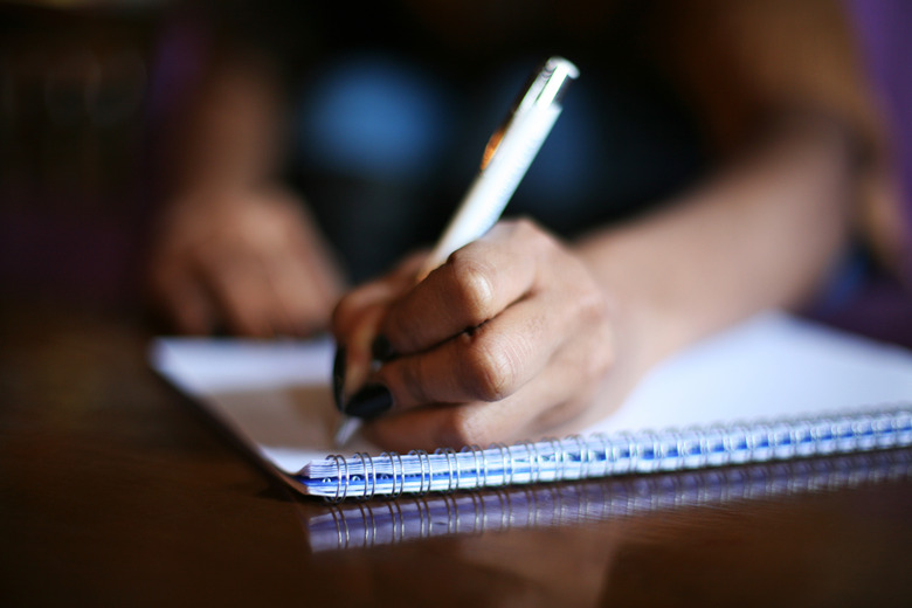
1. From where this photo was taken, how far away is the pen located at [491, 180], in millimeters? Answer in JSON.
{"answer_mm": 352}
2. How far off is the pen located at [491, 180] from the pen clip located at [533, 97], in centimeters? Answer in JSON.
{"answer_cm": 2.7}
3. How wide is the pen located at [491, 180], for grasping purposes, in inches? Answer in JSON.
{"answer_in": 0.5}
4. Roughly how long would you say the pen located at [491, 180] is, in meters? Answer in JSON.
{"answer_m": 0.131}
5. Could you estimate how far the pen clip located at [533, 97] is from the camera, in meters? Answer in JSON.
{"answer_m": 0.348}
